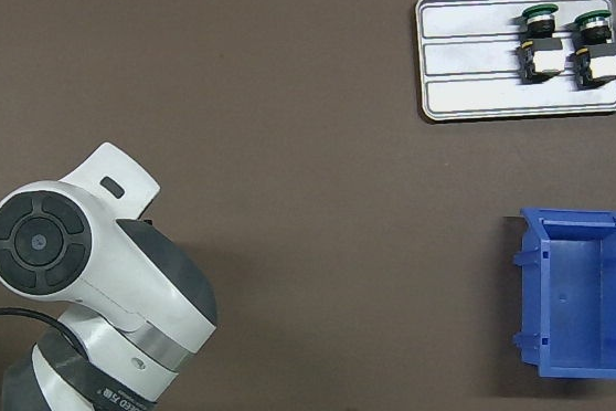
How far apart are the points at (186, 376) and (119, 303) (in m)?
0.345
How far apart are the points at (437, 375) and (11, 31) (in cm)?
62.4
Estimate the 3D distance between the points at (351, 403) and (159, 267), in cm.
39.3
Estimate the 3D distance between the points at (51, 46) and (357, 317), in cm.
46.8
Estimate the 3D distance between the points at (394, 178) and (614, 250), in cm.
24.8
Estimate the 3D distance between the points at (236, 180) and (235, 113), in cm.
7.8
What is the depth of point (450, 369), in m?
0.842
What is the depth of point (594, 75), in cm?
85.0
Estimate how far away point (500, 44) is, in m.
0.873
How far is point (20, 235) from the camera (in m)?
0.494
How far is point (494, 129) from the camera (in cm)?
86.6
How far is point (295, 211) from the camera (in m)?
0.854
